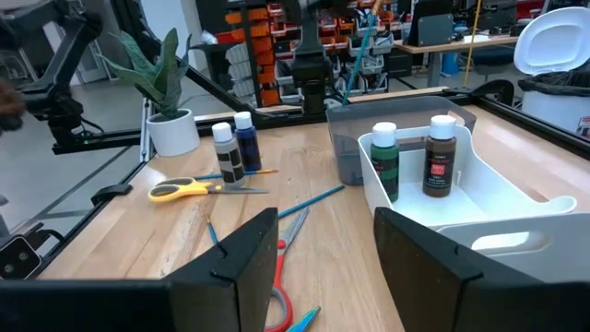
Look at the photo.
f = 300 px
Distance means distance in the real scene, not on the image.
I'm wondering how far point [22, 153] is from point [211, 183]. The direct distance between point [211, 183] and point [22, 153] works out to 428.0 cm.
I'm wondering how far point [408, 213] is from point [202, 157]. The direct distance between point [202, 157] and point [408, 213] works out to 41.0 cm.
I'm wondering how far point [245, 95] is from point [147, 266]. The direct distance between point [147, 266] and point [245, 95] works out to 280.1 cm.
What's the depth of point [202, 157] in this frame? Looking through the camera, point [202, 157] is about 59.9 cm away.
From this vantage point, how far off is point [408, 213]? Point [408, 213] has a depth from the camera of 35.8 cm.
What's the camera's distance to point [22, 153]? The range from the camera to point [22, 153] is 347.3 cm.
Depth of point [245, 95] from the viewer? In this image, the depth of point [245, 95] is roughly 299.0 cm.
